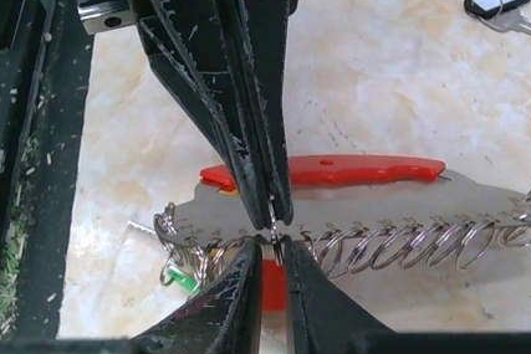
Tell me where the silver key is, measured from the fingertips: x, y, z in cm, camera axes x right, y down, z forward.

(13.8, -12.1, 14.6)

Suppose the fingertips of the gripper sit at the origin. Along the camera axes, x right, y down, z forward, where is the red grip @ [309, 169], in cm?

(1.4, -2.8, 8.3)

